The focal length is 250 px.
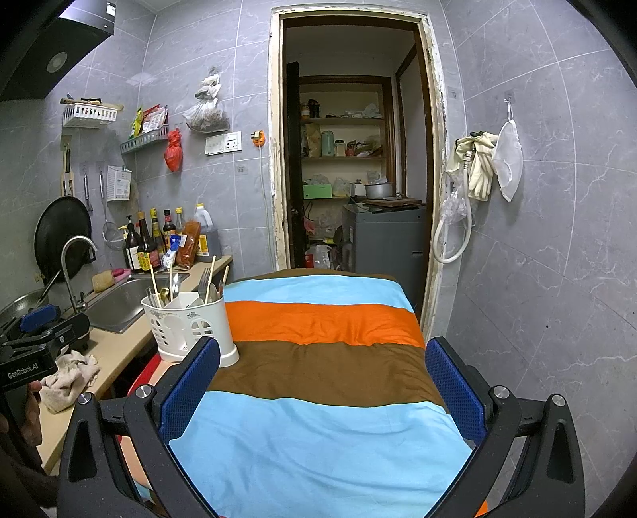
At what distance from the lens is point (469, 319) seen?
92.8 centimetres

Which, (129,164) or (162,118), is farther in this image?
(129,164)

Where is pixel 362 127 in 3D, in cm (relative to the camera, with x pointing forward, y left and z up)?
(204.3, -39.7, 135.3)

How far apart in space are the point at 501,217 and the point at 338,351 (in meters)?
0.74

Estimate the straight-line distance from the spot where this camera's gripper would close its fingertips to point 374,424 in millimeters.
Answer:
241

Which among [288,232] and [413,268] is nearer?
[288,232]

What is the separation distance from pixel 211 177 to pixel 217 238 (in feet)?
0.91

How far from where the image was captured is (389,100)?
1.78m

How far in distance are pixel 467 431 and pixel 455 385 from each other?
0.02m

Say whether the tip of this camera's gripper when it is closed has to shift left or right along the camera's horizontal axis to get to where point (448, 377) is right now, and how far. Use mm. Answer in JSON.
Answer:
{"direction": "right", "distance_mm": 50}

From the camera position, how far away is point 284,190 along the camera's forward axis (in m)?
1.01

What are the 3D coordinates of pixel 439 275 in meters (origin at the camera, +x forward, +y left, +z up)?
(1.061, -0.561, -0.029)

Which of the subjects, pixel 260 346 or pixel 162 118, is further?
pixel 162 118

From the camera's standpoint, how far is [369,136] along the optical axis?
6.794 ft

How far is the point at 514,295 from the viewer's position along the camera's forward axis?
0.63 metres

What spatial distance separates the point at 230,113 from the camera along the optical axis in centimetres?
84.5

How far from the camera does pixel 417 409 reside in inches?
11.63

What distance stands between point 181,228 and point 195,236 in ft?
0.51

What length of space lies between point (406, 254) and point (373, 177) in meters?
1.10

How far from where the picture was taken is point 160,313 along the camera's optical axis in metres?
0.36

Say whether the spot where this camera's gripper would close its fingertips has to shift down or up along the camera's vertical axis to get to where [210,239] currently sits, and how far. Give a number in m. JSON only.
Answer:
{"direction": "up", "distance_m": 0.159}

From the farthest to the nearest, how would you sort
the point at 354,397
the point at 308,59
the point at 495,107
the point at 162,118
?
the point at 308,59, the point at 162,118, the point at 495,107, the point at 354,397

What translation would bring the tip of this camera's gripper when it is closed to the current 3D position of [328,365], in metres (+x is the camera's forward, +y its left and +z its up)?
(0.275, -0.012, -0.132)

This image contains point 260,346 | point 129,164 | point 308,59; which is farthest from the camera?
point 308,59

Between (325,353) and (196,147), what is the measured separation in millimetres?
1009

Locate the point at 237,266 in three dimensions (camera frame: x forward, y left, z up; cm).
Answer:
(108.5, 38.4, 1.2)

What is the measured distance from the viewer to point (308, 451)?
238mm
